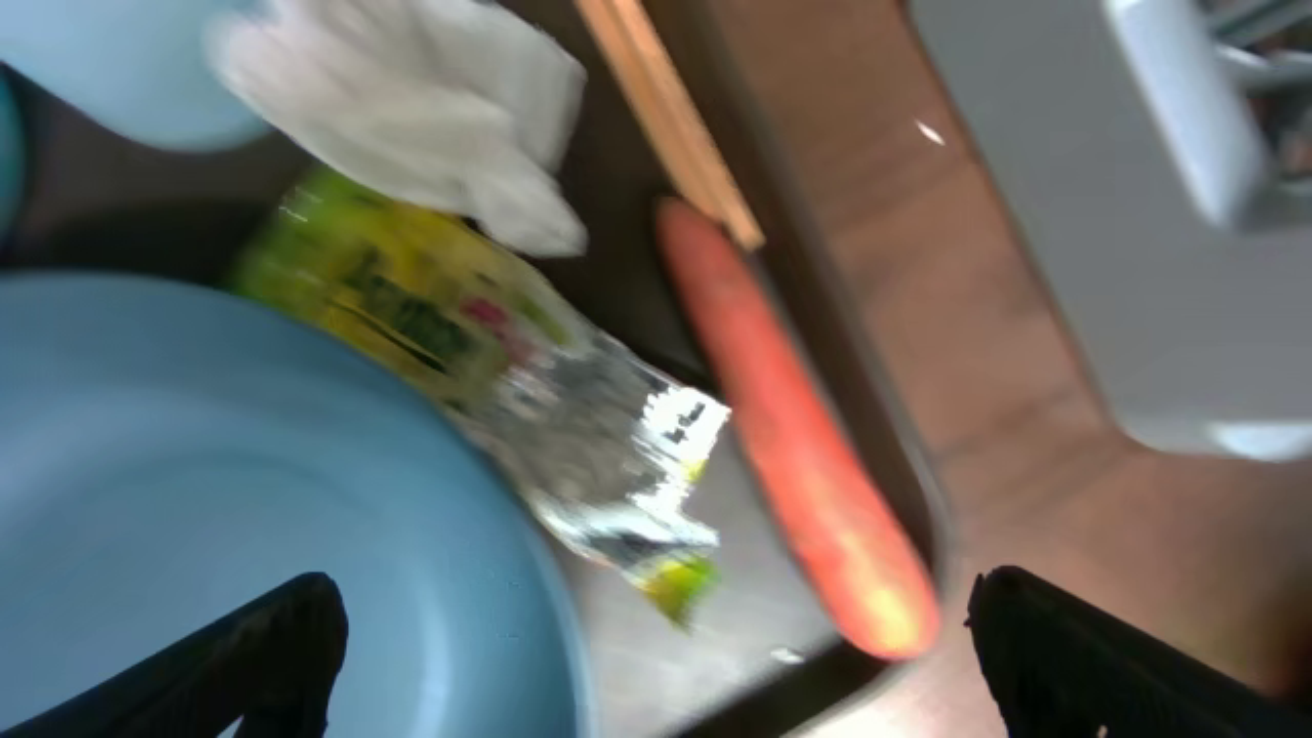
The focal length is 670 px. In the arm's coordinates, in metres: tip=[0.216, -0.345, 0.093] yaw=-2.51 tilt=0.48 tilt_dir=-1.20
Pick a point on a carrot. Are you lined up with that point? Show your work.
Carrot: pixel (845, 534)
Spot straight below the gripper: (625, 527)
Error right in the image ≈ 0.058 m
Error up in the image ≈ -0.007 m
Image right, in the arm's axes = (cos(yaw), sin(yaw)) = (cos(-2.51), sin(-2.51)) = (-0.807, -0.590)
Image up, in the arm's axes = (-sin(yaw), cos(yaw)) = (0.590, -0.807)
Move = error right · image right + error up · image up = 0.058 · (-0.807, -0.590) + (-0.007) · (0.590, -0.807) = (-0.051, -0.029) m
Goal = tip + move = (0.216, -0.345) + (-0.051, -0.029) = (0.165, -0.374) m
Distance to move = √((-0.051)² + (-0.029)²) = 0.059 m
Lined up (within 0.02 m)? 0.059 ≥ 0.02, so no
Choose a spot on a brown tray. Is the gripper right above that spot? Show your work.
Brown tray: pixel (134, 208)
Spot straight below the gripper: (625, 527)
Error right in the image ≈ -0.129 m
Error up in the image ≈ 0.076 m
Image right, in the arm's axes = (cos(yaw), sin(yaw)) = (cos(-2.51), sin(-2.51)) = (-0.807, -0.590)
Image up, in the arm's axes = (-sin(yaw), cos(yaw)) = (0.590, -0.807)
Move = error right · image right + error up · image up = -0.129 · (-0.807, -0.590) + 0.076 · (0.590, -0.807) = (0.149, 0.015) m
Goal = tip + move = (0.216, -0.345) + (0.149, 0.015) = (0.365, -0.330) m
Distance to move = √(0.149² + 0.015²) = 0.150 m
Lined up (within 0.02 m)? 0.150 ≥ 0.02, so no
